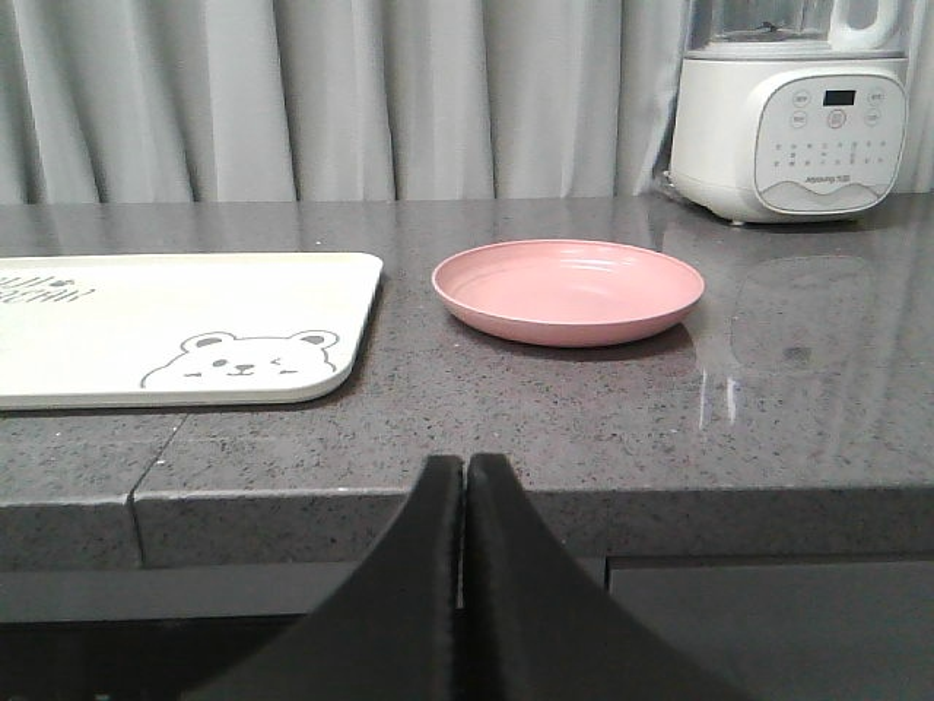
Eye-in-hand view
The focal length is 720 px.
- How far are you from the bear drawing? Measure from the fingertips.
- Close to 372 millimeters.
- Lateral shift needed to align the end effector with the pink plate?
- Roughly 66 millimeters to the right for the pink plate.
